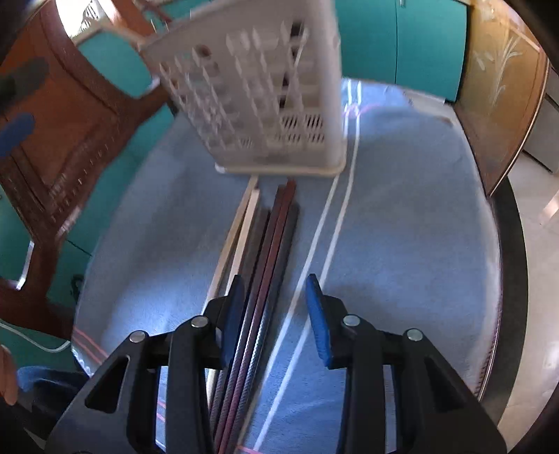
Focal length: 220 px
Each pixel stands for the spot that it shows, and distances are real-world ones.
[INFO] distance from the spot at (x=186, y=123) to the spot at (x=118, y=100): 104 millimeters
[INFO] camera depth of the spot at (x=150, y=196): 218 millimeters
[INFO] sensor-to-spot at (x=186, y=123) distance: 248 millimeters
